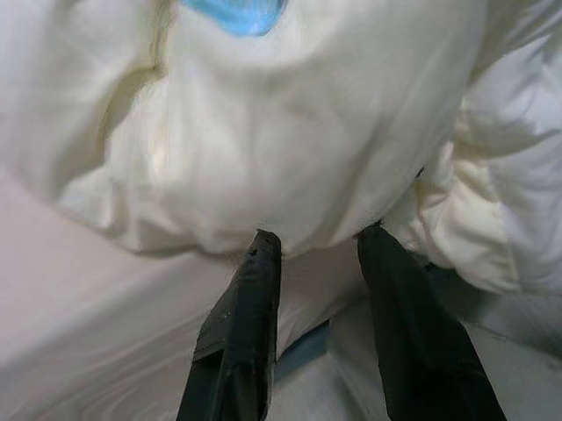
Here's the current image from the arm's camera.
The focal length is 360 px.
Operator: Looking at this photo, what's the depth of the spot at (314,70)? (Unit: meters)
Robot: 0.073 m
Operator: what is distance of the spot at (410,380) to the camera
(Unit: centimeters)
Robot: 6.6 cm
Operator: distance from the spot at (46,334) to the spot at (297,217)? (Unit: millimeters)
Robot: 174 mm
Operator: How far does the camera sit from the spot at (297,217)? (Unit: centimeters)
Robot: 9.8 cm
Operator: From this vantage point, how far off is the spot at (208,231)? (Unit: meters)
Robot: 0.116 m
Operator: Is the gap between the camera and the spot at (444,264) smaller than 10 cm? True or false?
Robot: false
